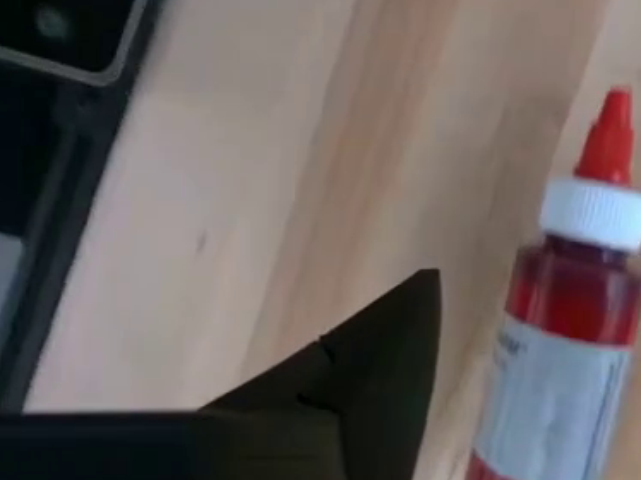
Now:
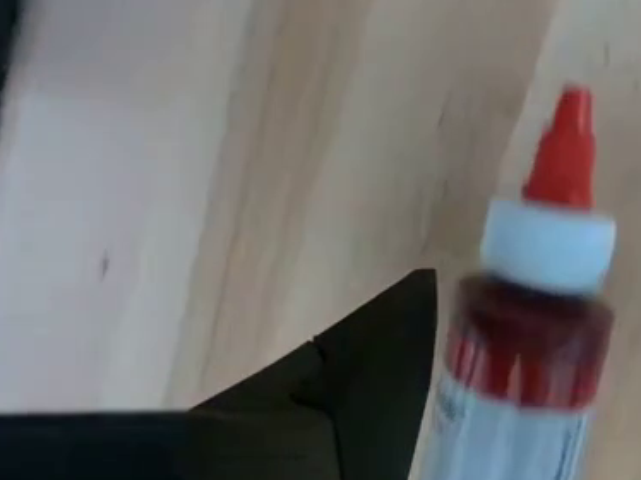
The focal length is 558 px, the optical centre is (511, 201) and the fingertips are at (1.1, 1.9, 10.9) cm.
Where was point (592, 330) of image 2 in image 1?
[632, 282]
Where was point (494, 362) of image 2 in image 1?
[552, 305]
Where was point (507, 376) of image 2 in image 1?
[562, 317]
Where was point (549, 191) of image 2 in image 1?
[596, 170]
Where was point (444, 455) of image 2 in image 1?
[505, 385]
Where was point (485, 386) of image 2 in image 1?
[545, 325]
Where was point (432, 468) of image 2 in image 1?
[494, 399]
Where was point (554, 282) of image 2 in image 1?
[601, 240]
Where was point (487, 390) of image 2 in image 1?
[546, 328]
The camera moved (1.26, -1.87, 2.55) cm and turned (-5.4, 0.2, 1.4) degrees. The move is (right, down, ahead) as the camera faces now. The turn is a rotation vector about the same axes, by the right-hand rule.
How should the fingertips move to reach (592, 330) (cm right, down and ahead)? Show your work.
Same point in image 1: (632, 282)
Lens distortion: small
Corrected for the turn = (632, 282) rotated by (5.4, -0.2, -1.4) degrees = (630, 226)
Disparity in y = 226 - 330 = -104 px
Pixels from centre = 226 - 201 = 25 px
Depth = (focal length * move down - pixels from centre * move ahead) / disparity = (558 * (-1.87) - 25 * 2.55) / (-104) = (-1043.46 - 63.75) / (-104) = -1107.21 / (-104) = 10.6 cm
Right of the camera = (x - centre x) * depth / focal length = (592 - 511) * 10.6 / 558 = 1.5 cm
Down from the camera = (y - centre y) * depth / focal length = (330 - 201) * 10.6 / 558 = 2.5 cm
From the fingertips = (right, down, depth) - fingertips = (1.5, 2.5, 10.6) - (1.1, 1.9, 10.9) = (0.4, 0.6, -0.3) cm
Would closing now pinch that exact spot? yes
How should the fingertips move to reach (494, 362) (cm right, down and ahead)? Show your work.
Same point in image 1: (552, 305)
Lens distortion: small
Corrected for the turn = (552, 305) rotated by (5.4, -0.2, -1.4) degrees = (551, 250)
Disparity in y = 250 - 362 = -112 px
Pixels from centre = 250 - 201 = 49 px
Depth = (focal length * move down - pixels from centre * move ahead) / disparity = (558 * (-1.87) - 49 * 2.55) / (-112) = (-1043.46 - 124.95) / (-112) = -1168.41 / (-112) = 10.4 cm
Right of the camera = (x - centre x) * depth / focal length = (494 - 511) * 10.4 / 558 = -0.3 cm
Down from the camera = (y - centre y) * depth / focal length = (362 - 201) * 10.4 / 558 = 3.0 cm
From the fingertips = (right, down, depth) - fingertips = (-0.3, 3.0, 10.4) - (1.1, 1.9, 10.9) = (-1.4, 1.1, -0.5) cm
Would closing now pinch that exact spot? yes
